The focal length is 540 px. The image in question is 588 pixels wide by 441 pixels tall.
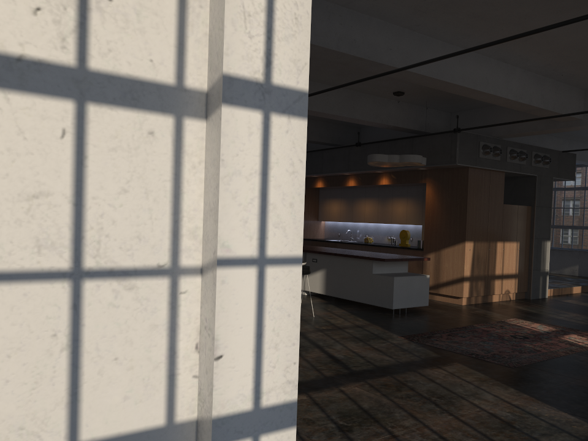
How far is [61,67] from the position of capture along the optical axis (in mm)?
1914

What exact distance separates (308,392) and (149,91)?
3.56 meters

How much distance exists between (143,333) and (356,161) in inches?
421

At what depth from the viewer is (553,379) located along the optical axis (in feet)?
18.0

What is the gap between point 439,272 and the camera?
10.9m

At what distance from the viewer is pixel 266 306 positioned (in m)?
2.24

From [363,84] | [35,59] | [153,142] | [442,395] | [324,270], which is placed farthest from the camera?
[324,270]

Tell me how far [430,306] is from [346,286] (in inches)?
65.9

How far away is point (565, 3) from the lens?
5.69m

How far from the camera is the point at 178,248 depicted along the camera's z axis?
7.09 ft

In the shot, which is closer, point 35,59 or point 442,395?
point 35,59

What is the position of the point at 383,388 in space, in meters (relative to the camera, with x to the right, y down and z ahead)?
(0.85, 1.60, 5.08)

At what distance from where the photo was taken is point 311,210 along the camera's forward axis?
15.2 m

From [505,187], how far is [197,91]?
37.2 feet

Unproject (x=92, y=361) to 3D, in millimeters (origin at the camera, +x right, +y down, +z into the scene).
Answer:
(-726, 509, 1985)

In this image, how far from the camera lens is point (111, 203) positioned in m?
2.01

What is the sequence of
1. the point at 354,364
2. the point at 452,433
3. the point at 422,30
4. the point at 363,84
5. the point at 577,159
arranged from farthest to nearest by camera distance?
the point at 577,159 → the point at 363,84 → the point at 422,30 → the point at 354,364 → the point at 452,433

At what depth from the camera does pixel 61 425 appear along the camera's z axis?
1930 mm

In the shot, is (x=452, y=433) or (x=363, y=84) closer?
(x=452, y=433)

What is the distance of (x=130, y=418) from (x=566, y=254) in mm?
18896

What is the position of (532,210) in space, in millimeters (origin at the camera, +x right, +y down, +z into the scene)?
(5229, -217, 11661)

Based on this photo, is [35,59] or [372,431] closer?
[35,59]

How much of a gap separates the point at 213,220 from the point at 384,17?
16.5 feet
